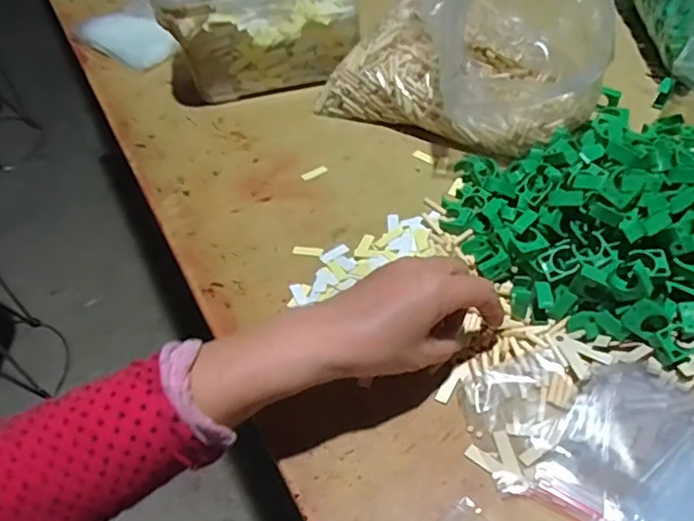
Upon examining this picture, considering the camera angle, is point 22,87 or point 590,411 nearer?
point 590,411

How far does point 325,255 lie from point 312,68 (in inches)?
11.33

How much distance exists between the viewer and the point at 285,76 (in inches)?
28.03

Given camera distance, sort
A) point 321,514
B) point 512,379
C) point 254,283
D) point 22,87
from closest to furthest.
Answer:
point 321,514, point 512,379, point 254,283, point 22,87

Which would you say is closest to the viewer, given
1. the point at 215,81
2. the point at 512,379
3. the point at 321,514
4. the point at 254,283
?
the point at 321,514

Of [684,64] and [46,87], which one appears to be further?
[46,87]

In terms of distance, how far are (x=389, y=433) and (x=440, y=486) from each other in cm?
5.2

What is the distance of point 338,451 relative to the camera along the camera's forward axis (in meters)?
0.394

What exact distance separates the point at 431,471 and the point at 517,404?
80 millimetres

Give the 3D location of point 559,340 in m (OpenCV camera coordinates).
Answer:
(0.159, 0.061, 0.431)

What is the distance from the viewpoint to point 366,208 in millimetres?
572

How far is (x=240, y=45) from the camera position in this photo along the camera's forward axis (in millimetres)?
681

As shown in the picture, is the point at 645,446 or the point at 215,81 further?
the point at 215,81

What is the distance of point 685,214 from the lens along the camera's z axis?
431 millimetres

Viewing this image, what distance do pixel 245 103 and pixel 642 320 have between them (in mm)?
505

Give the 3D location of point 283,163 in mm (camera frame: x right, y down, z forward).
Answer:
(-69, -101, 637)

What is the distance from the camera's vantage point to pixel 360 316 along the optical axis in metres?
0.355

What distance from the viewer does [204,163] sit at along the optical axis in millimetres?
641

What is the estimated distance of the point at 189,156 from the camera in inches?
25.59

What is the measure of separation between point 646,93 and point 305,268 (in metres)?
0.436

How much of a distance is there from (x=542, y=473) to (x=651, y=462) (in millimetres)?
71

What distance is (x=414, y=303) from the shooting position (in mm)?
362

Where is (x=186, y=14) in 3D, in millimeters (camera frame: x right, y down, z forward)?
(-166, -250, 629)
